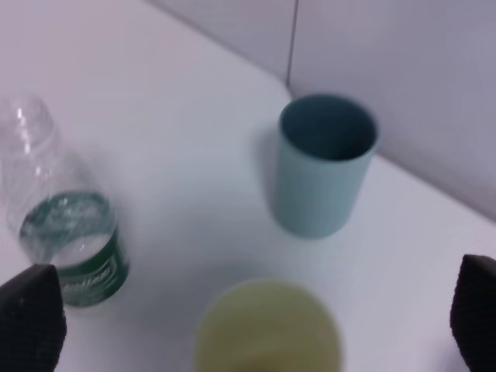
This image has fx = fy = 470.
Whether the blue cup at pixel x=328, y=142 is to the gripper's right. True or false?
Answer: True.
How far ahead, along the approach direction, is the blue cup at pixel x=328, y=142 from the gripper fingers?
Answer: 28.6 cm.
